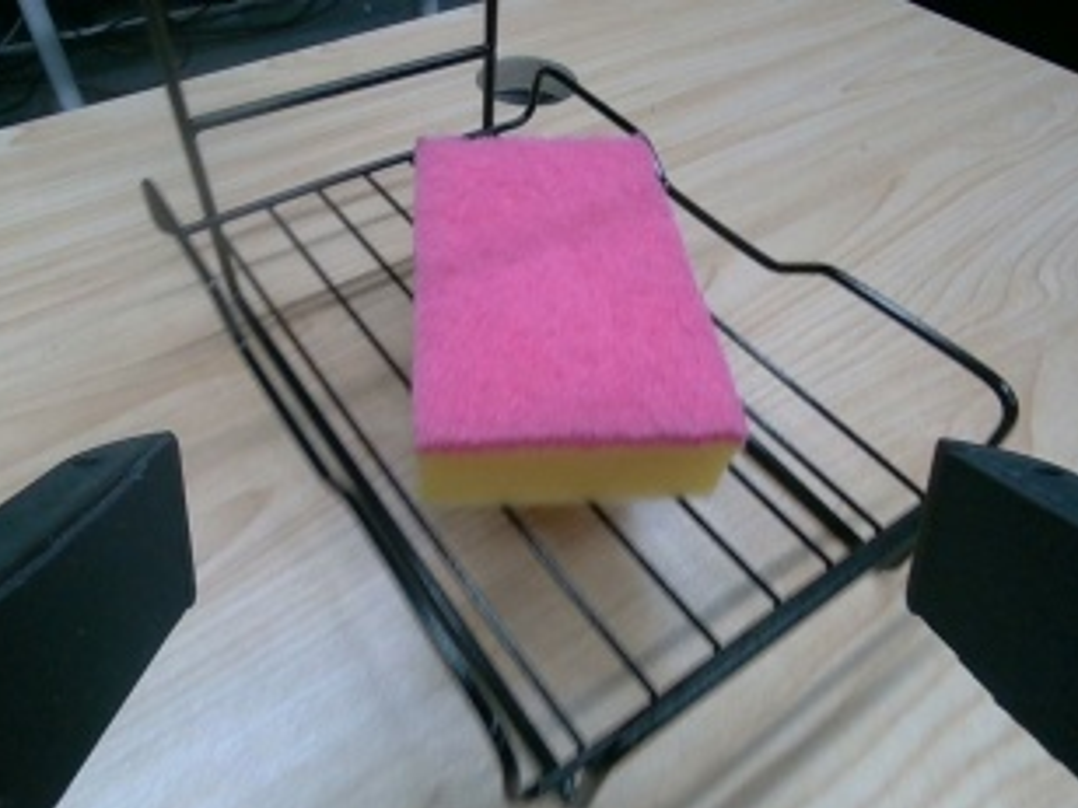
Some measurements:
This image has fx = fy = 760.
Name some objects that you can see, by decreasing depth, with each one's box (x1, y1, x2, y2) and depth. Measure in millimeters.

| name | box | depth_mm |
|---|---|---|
| black wire rack | [144, 0, 1015, 805] | 193 |
| pink and yellow sponge | [413, 136, 746, 504] | 167 |

